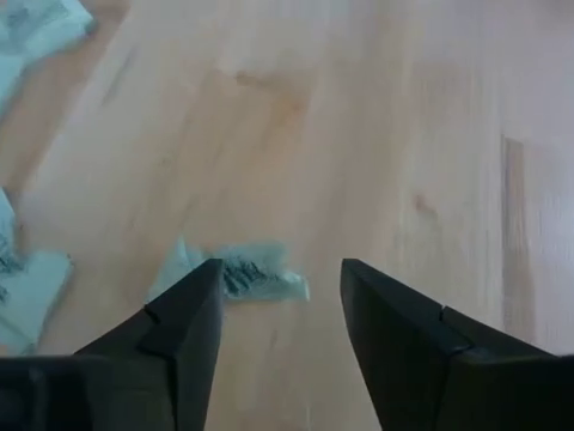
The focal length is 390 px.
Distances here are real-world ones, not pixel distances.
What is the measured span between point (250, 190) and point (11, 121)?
0.093 m

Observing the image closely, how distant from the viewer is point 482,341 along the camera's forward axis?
0.213 feet

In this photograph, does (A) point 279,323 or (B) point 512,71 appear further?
(B) point 512,71

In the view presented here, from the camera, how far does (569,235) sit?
167mm

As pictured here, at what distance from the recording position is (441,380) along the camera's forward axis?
6.3cm

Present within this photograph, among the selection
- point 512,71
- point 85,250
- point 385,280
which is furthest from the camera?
point 512,71

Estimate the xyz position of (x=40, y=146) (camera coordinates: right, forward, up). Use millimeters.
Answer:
(-90, 134, 25)

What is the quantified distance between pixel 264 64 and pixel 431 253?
0.343 ft

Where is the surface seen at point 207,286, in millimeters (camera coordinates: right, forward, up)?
(-18, 84, -16)

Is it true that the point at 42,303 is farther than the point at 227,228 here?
No

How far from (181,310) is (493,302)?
122mm

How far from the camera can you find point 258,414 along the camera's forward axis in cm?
11.6

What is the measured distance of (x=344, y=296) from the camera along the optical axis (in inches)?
4.09

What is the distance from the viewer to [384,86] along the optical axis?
17.9 centimetres

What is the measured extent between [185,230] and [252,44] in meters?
0.093

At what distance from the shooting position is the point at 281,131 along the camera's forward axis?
0.520 feet

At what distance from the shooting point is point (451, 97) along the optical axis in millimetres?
185
